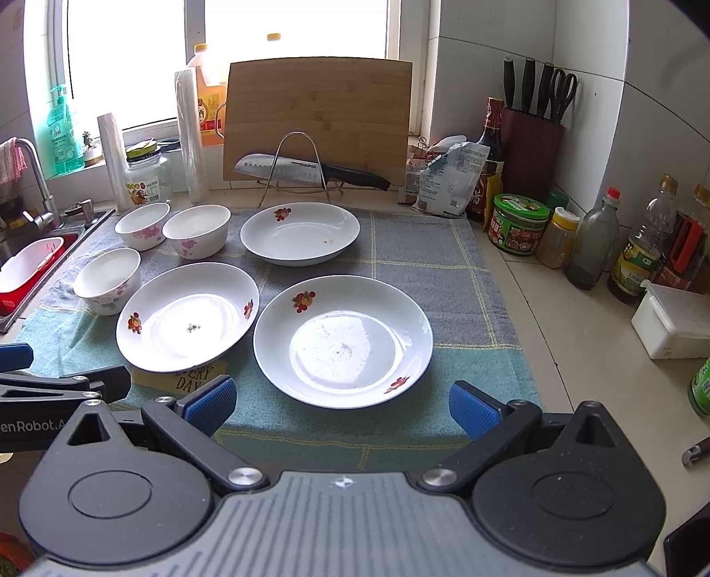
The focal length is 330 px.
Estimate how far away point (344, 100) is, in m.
0.529
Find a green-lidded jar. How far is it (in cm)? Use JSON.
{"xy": [518, 221], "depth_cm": 47.5}
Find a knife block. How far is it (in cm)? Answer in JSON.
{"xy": [531, 139], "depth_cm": 48.5}
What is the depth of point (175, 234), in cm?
47.9
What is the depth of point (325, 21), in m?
0.578
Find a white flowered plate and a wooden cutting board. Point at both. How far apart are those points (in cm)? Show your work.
White flowered plate: pixel (336, 341), depth ≈ 35.8 cm
Wooden cutting board: pixel (351, 104), depth ≈ 53.3 cm
Gap across the image ≈ 41.0 cm
Depth gap = 53.3 - 35.8 = 17.5 cm
Distance = √(gap across the image² + depth gap²) = √(41.0² + 17.5²) = 44.6 cm
